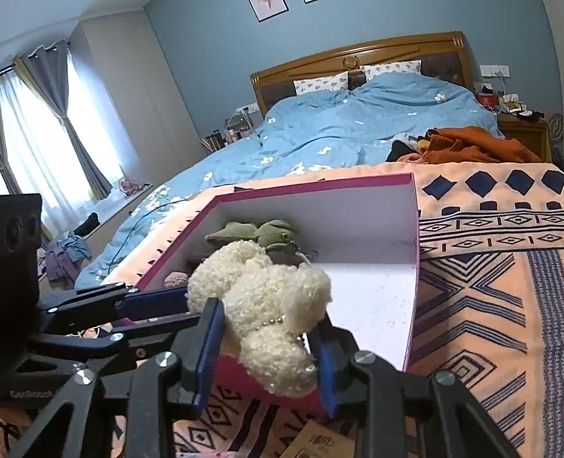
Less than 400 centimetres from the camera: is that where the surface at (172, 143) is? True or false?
True
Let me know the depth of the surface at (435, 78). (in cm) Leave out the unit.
136.9
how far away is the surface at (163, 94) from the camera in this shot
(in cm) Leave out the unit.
247.2
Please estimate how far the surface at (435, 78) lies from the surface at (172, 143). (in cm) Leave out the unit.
244.4
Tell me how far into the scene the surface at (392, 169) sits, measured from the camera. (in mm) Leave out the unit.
513
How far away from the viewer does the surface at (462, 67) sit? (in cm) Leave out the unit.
136.5
